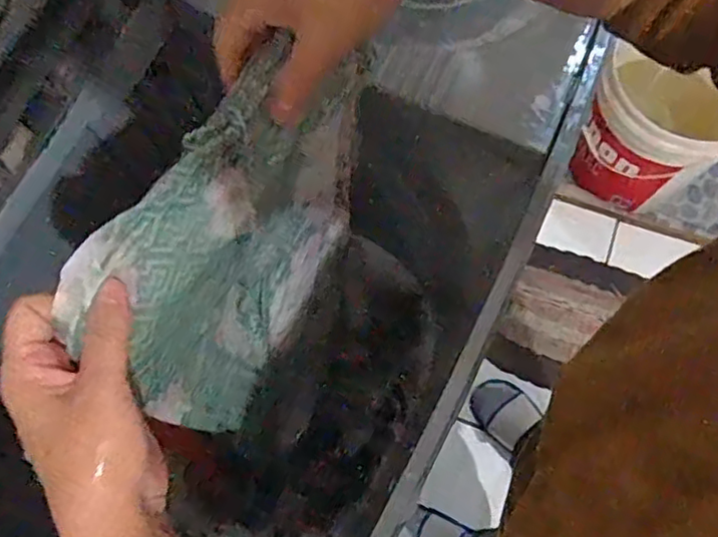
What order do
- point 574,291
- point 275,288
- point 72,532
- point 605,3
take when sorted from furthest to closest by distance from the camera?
1. point 574,291
2. point 275,288
3. point 605,3
4. point 72,532

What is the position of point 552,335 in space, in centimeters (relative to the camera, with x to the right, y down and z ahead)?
(37.5, 13.0, 122.7)

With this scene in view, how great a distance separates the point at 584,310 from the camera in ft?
4.062

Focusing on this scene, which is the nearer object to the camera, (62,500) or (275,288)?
(62,500)

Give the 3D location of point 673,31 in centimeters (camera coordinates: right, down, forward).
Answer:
(14.6, -11.0, 29.3)

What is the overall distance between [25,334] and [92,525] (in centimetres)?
8.9

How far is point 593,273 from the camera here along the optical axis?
1271mm

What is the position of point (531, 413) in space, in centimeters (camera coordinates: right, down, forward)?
(32.7, 27.4, 119.5)

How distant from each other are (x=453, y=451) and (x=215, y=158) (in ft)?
3.614

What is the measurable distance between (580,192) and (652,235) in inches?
6.90

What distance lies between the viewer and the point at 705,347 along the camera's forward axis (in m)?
0.280

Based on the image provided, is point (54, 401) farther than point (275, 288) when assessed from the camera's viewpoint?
No

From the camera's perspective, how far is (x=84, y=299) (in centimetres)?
28.8

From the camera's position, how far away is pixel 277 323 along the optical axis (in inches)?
19.80

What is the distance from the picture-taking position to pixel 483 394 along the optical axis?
1.220m

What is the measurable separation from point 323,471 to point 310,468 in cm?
1.2

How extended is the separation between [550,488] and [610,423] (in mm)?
41

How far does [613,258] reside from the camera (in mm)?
1278

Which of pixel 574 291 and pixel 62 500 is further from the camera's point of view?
pixel 574 291

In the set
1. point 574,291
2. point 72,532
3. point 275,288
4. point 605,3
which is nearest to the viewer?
point 72,532

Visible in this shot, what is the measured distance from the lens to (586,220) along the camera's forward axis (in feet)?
4.191

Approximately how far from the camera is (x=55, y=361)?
0.281 m

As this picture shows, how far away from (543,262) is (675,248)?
0.264 meters
